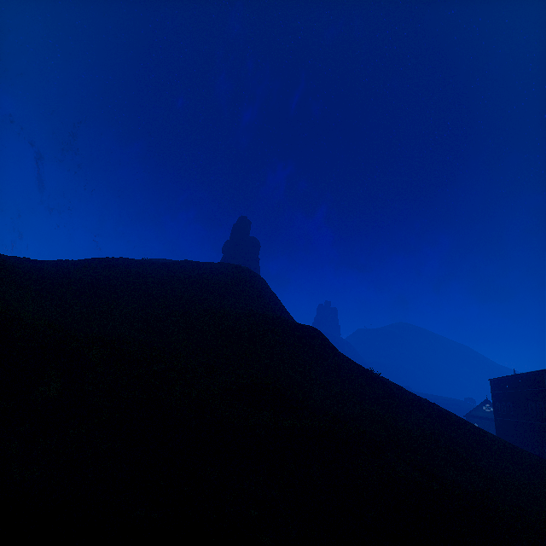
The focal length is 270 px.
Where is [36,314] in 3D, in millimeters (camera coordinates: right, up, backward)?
(-15216, -2659, -17547)

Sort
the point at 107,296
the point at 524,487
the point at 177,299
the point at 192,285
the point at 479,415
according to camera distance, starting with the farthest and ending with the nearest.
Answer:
the point at 479,415, the point at 192,285, the point at 177,299, the point at 107,296, the point at 524,487

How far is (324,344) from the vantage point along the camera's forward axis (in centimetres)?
2955

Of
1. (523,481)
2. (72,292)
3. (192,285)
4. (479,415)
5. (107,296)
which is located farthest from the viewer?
(479,415)

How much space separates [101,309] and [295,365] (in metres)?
17.1

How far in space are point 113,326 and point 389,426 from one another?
21.7 meters

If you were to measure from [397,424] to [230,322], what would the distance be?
16.2m

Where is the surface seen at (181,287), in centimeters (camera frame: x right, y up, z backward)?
(-1119, -182, -3331)

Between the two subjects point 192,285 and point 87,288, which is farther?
point 192,285

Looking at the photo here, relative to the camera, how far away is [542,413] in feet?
114

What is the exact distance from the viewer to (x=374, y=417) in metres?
20.2

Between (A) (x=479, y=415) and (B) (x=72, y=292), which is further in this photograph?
(A) (x=479, y=415)

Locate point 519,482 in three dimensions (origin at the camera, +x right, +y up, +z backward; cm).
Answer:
(1658, -1406, -1833)

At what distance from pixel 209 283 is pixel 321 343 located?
1732cm

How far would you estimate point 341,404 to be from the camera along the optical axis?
937 inches

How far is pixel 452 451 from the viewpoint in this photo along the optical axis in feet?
66.0

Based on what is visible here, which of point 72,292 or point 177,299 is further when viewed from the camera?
point 177,299

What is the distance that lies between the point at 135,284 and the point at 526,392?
2096 inches

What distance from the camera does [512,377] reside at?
41.5 meters

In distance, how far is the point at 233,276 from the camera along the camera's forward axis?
1672 inches

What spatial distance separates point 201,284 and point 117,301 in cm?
1238

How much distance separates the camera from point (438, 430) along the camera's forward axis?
891 inches

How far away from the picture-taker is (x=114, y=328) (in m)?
19.5
